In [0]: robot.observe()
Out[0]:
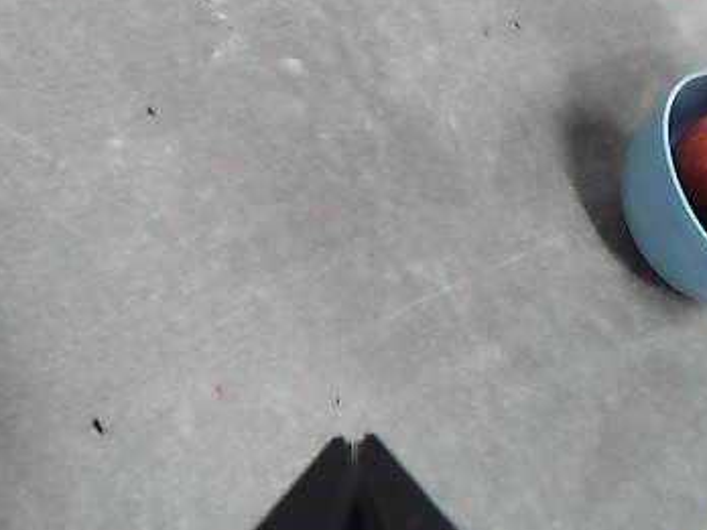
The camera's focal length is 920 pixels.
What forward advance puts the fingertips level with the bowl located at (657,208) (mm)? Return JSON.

{"answer_mm": 287}

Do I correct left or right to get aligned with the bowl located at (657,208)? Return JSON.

{"answer": "right"}

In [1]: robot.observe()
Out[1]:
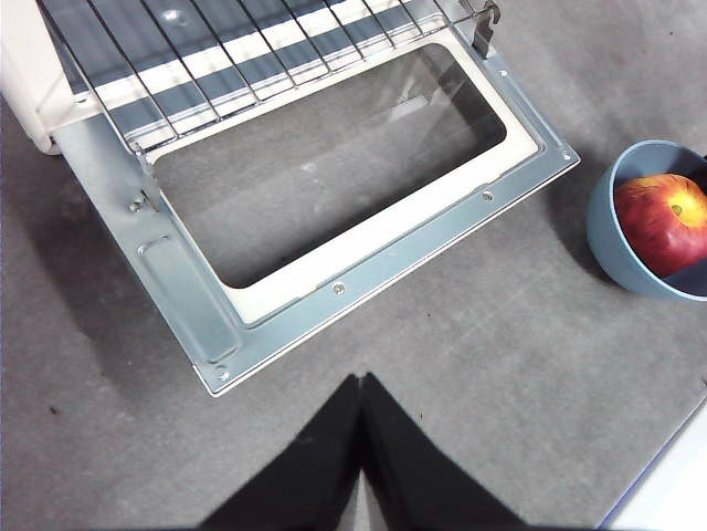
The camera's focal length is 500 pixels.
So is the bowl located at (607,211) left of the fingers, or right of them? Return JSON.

{"answer": "right"}

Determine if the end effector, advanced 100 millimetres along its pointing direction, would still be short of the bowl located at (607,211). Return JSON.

{"answer": true}

